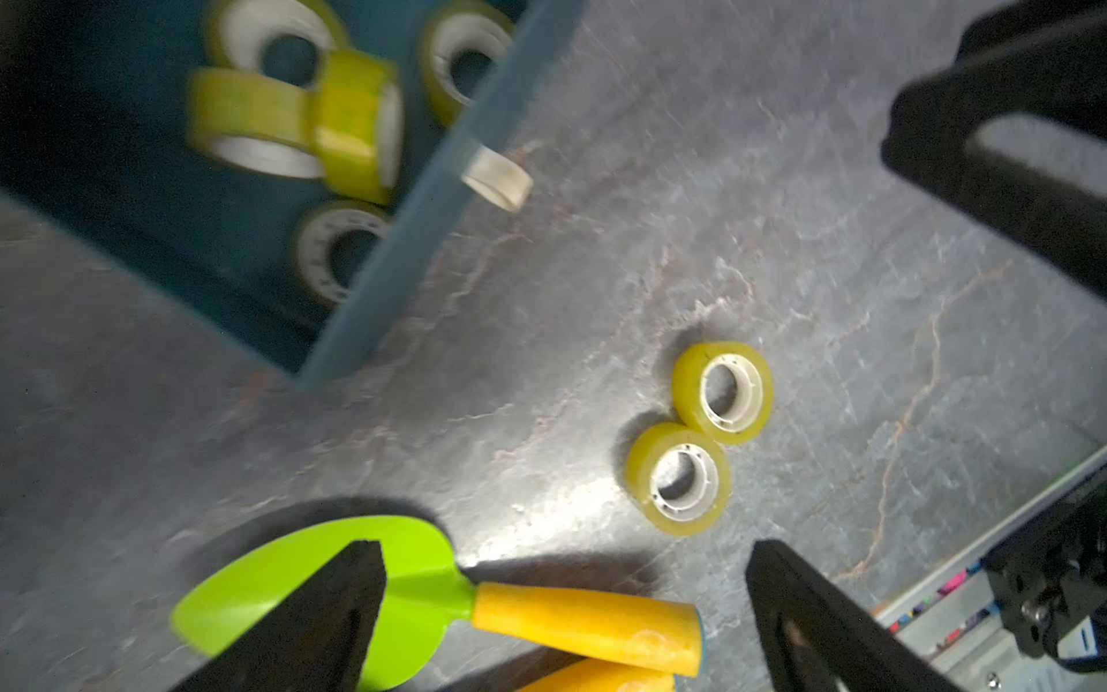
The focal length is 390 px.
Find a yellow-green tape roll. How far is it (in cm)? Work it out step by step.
Position in the image: (248, 111)
Opposite edges: (188, 113), (309, 131)
Apparent span = √((309 - 188)² + (131 - 113)²) = 122 px
Physical span ≈ 4.0 cm
Depth = focal length × physical span / apparent span = 390 × 4.0 / 122 = 12.8 cm
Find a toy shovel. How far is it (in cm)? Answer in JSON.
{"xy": [632, 630], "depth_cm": 16.6}
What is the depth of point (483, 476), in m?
0.186
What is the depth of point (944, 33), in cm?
24.1
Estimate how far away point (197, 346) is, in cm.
16.2
